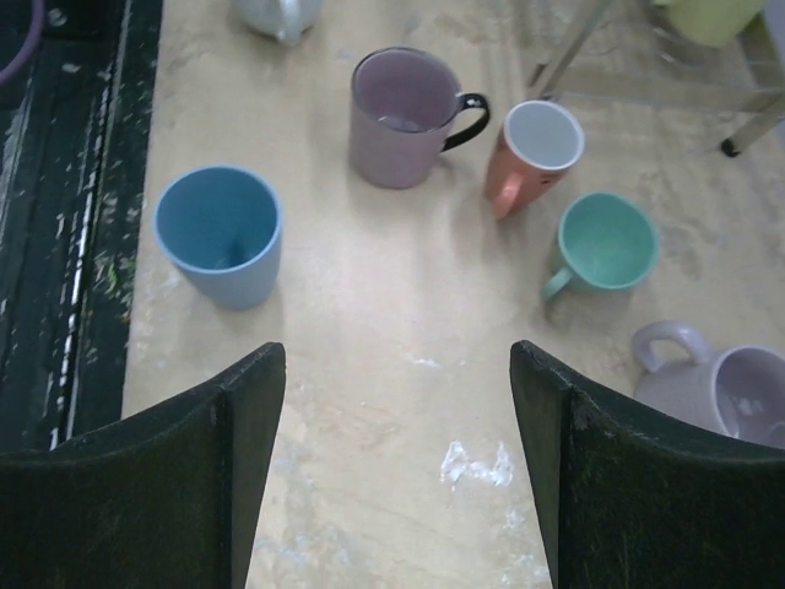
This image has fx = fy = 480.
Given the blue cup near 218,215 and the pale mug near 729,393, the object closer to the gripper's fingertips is the blue cup.
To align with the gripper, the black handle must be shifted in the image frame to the left.
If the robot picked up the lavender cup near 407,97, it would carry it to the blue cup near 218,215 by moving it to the left in the frame.
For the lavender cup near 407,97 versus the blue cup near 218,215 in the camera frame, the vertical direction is up.
